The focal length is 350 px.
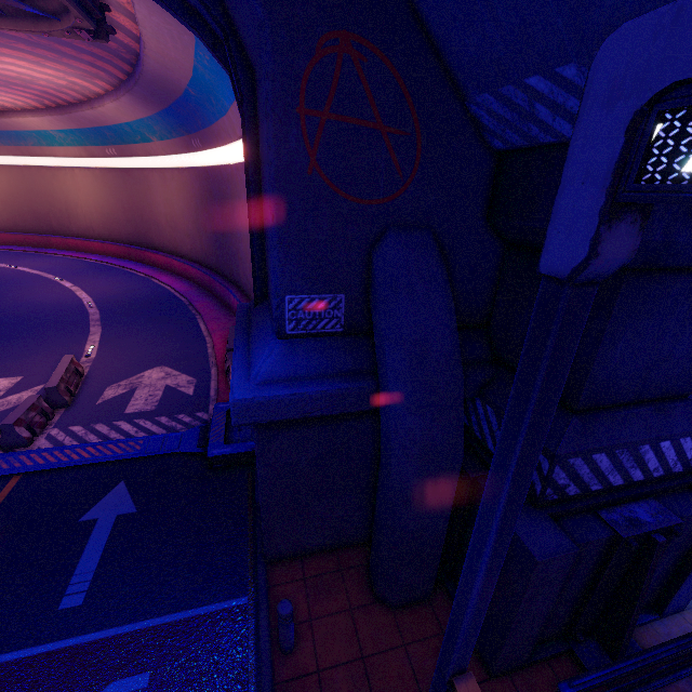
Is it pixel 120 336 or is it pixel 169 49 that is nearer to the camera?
pixel 169 49

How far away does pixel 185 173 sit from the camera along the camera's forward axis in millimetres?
23094

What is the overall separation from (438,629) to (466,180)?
7.19 meters

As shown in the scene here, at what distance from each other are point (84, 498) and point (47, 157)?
1534 inches

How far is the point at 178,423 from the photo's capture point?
35.3 ft

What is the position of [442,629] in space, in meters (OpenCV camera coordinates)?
(1.61, 4.73, 5.77)

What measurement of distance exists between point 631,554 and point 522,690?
102 inches

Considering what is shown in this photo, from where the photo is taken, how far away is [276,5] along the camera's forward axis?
3.74 meters

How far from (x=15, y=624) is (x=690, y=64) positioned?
9844 mm

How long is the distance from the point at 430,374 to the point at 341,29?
4.26 meters

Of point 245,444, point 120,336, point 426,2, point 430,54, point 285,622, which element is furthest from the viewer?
point 120,336

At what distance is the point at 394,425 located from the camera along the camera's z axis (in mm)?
4816

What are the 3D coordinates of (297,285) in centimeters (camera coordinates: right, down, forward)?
(-70, -88, 505)

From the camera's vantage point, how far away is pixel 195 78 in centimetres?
1275

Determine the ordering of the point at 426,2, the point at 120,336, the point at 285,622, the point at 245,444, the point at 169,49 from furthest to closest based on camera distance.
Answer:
the point at 120,336
the point at 169,49
the point at 245,444
the point at 285,622
the point at 426,2

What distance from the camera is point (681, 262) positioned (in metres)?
3.82

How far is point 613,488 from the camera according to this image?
200 inches

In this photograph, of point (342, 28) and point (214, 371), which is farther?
point (214, 371)

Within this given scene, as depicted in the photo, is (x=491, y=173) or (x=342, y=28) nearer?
(x=342, y=28)

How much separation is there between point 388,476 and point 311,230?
12.0ft

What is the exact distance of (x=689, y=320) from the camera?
437cm

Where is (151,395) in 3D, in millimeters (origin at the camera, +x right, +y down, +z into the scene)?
(-6806, 1725, 12133)

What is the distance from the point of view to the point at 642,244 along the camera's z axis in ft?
11.2
